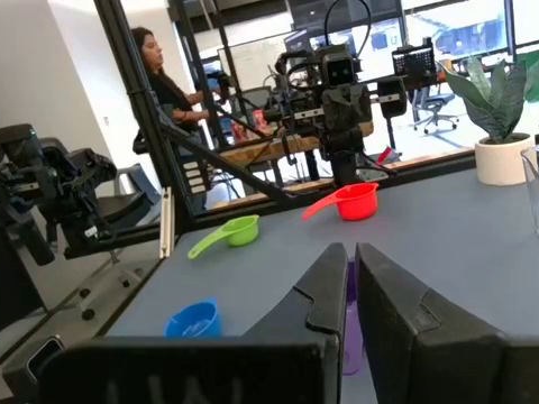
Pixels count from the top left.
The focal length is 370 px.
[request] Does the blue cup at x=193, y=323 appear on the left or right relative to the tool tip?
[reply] Confirmed: left.
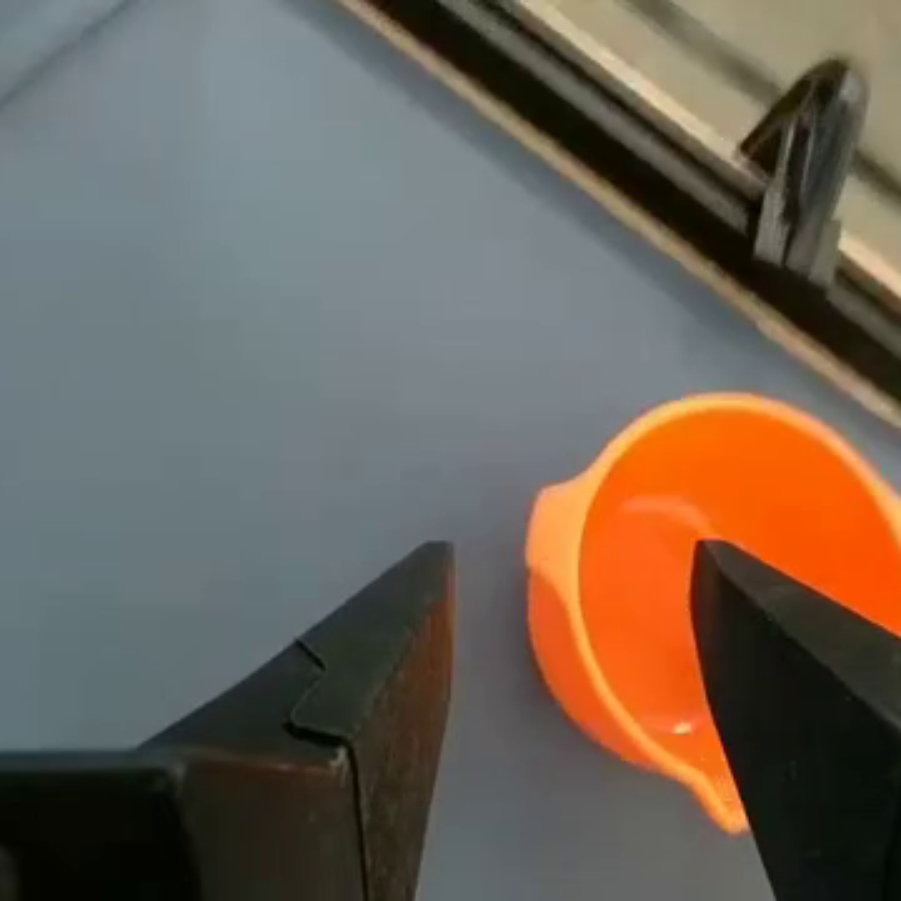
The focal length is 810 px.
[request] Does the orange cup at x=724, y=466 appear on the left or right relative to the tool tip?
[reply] Confirmed: right.
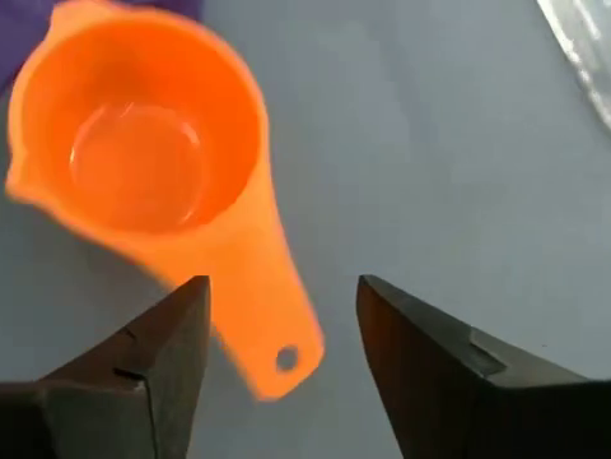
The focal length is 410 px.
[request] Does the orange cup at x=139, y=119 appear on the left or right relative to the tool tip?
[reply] Confirmed: left.
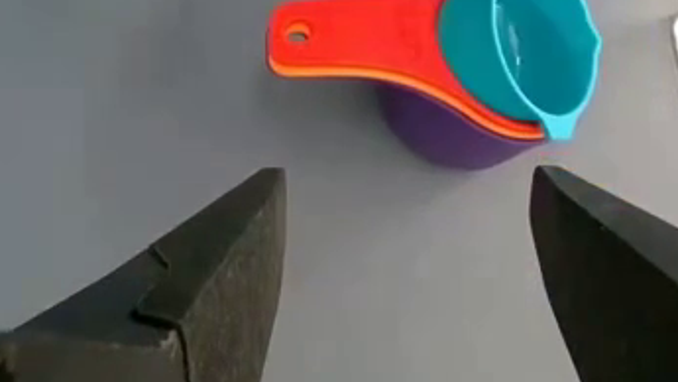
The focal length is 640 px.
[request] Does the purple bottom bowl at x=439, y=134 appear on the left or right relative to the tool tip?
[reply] Confirmed: right.
